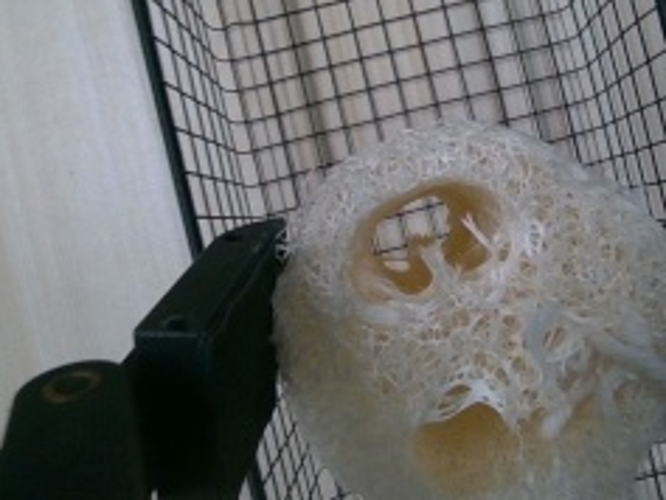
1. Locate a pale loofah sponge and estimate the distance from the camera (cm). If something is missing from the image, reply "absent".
(490, 332), 8 cm
